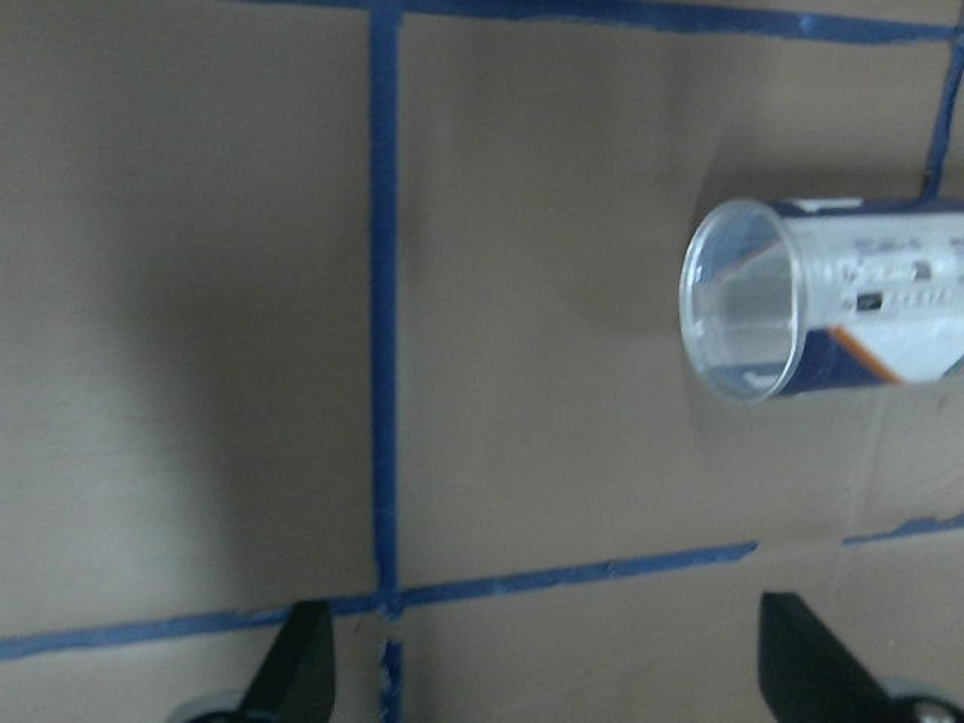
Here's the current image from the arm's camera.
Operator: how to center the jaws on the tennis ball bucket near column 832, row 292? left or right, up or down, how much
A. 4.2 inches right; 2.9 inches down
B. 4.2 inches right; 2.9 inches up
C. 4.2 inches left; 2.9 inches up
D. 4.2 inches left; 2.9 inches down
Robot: B. 4.2 inches right; 2.9 inches up
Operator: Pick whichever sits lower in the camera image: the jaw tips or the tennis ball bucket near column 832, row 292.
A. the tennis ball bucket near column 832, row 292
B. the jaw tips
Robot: B. the jaw tips
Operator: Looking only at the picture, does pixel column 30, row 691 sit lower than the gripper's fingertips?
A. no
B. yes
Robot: B. yes
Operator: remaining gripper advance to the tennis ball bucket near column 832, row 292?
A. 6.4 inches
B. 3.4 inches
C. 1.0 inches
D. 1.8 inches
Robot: B. 3.4 inches
